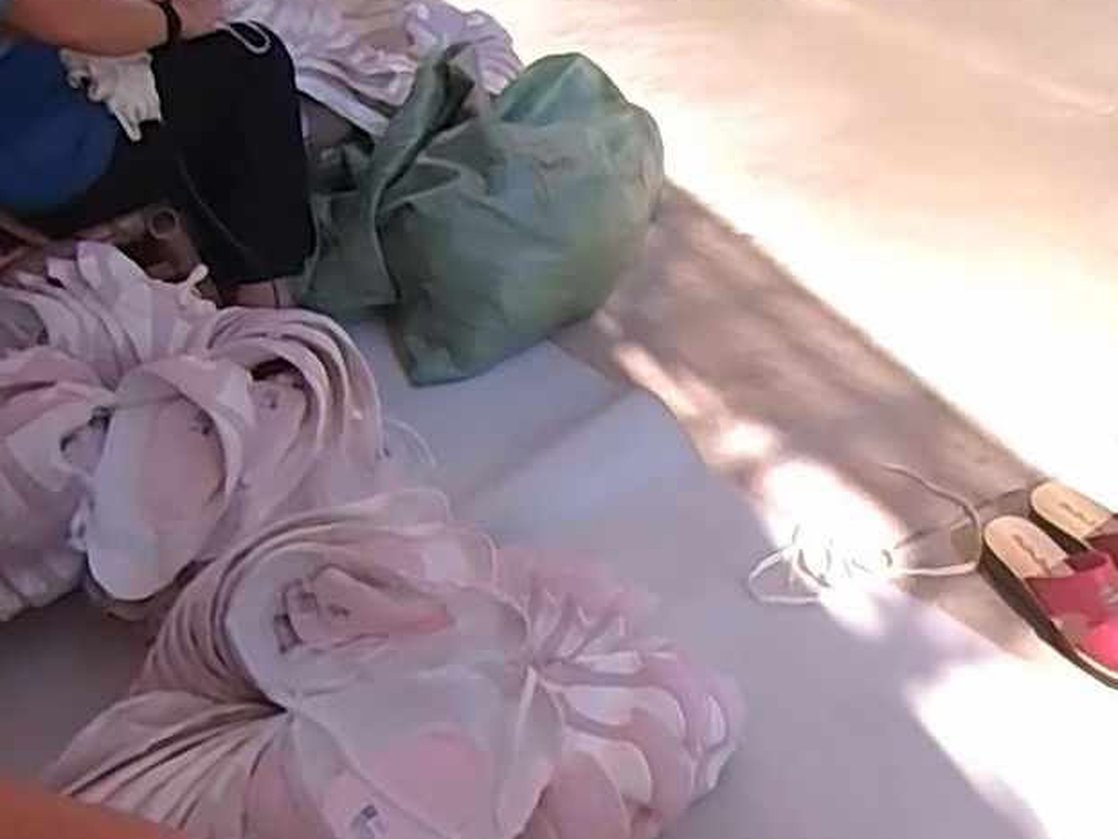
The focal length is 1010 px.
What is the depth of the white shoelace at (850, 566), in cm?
107.3
